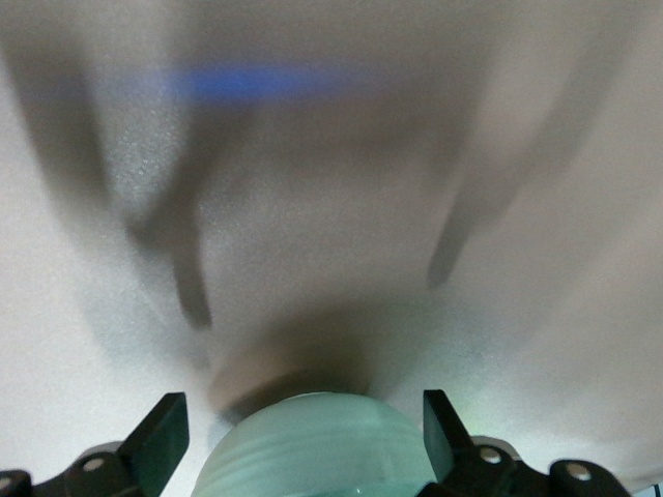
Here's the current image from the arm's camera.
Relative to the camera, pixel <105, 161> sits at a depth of 104 mm.
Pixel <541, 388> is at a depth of 260 mm.
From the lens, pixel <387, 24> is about 94 mm away.
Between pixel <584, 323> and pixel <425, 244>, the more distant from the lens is pixel <584, 323>.
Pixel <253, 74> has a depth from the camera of 96 mm.
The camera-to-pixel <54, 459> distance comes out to 206 mm.
